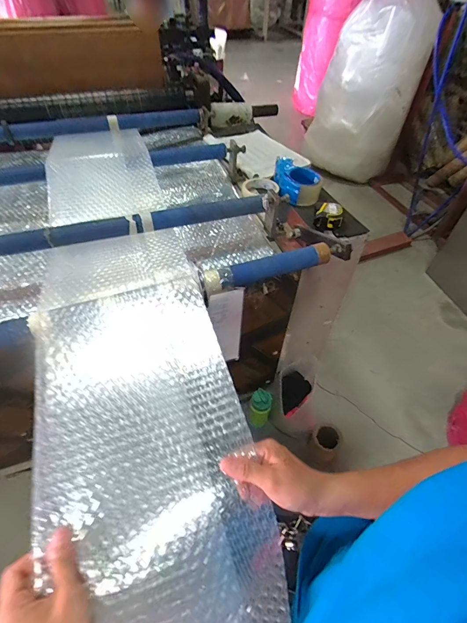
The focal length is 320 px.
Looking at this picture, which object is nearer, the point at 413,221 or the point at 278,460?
the point at 278,460

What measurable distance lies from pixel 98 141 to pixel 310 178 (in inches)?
22.92

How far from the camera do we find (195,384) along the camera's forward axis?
1.304 ft

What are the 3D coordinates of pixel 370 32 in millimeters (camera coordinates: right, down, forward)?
(742, -1511, 1743)

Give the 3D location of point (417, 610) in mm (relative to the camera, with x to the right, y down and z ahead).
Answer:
(128, 207, 223)

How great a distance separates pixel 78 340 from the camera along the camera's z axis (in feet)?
1.371

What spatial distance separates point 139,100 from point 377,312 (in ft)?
4.534

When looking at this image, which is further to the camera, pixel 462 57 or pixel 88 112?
pixel 462 57

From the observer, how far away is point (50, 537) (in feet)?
0.978

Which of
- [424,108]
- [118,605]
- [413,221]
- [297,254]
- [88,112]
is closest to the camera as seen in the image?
[118,605]

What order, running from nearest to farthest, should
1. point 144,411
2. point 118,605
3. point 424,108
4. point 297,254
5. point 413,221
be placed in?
point 118,605, point 144,411, point 297,254, point 424,108, point 413,221

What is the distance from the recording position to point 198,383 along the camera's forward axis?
0.398m

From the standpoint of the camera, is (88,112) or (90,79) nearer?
(88,112)

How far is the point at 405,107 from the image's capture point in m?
1.900

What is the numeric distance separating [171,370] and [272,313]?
450 mm

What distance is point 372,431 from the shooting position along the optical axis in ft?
4.068

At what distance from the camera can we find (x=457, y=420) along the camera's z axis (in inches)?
47.39

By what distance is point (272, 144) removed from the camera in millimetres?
1004

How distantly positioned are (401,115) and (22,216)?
7.139ft

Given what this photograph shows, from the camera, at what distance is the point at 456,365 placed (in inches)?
62.96

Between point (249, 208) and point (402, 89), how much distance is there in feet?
5.861

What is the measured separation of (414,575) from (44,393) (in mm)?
394

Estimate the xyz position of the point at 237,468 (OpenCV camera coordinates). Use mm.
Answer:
(4, 163, 335)
